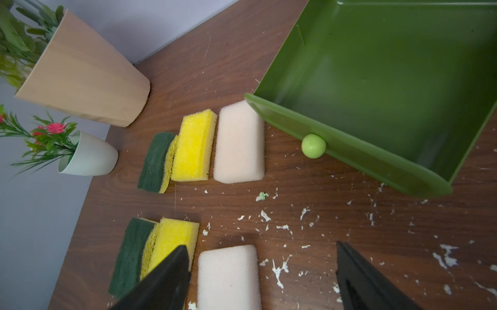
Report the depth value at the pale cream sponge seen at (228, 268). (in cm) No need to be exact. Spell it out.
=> twenty centimetres
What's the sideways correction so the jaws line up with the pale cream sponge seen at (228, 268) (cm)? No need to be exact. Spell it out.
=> three centimetres to the left
